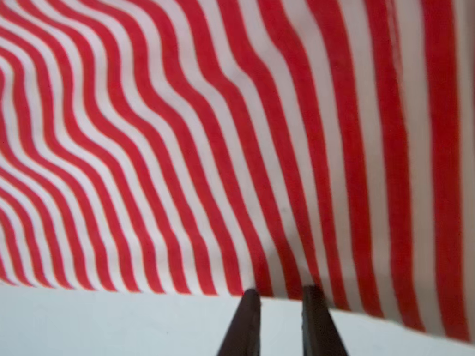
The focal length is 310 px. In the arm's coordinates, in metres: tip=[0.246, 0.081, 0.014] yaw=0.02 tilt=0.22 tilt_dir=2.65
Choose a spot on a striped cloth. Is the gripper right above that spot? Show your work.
Striped cloth: pixel (194, 102)
Spot straight below the gripper: (280, 286)
Gap right in the picture ≈ -0.027 m
Gap up in the picture ≈ 0.058 m
Picture right, in the arm's axes = (cos(yaw), sin(yaw)) = (cos(0.02), sin(0.02)) = (1.000, 0.020)
Picture up, in the arm's axes = (-sin(yaw), cos(yaw)) = (-0.020, 1.000)
Move = gap right × picture right + gap up × picture up = -0.027 × (1.000, 0.020) + 0.058 × (-0.020, 1.000) = (-0.028, 0.057) m
New position = tip + move = (0.246, 0.081) + (-0.028, 0.057) = (0.218, 0.138) m
Distance to move = √((-0.028)² + 0.057²) = 0.064 m
Lined up (within 0.02 m)? 0.064 ≥ 0.02, so no
